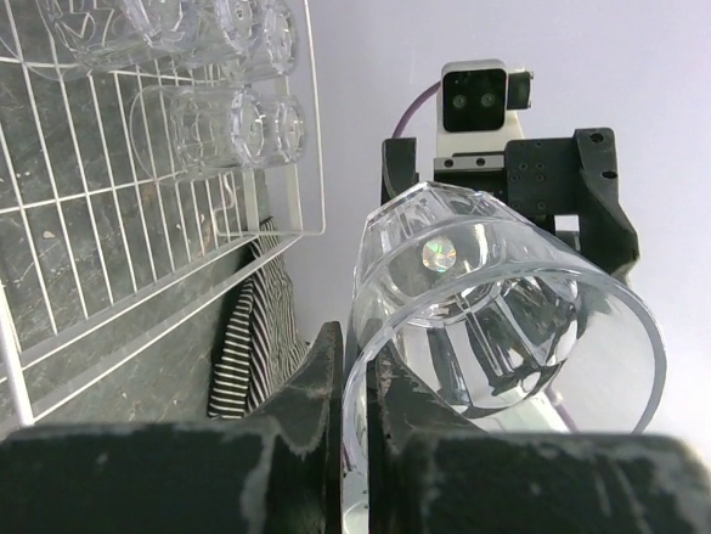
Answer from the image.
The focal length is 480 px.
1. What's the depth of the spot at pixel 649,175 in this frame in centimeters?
64.2 cm.
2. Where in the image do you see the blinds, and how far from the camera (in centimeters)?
Not visible.
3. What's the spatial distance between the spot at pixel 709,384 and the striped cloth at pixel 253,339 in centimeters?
71.2 cm.
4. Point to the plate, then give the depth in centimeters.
Not in frame.
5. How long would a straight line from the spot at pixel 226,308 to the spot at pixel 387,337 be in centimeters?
51.4 cm.
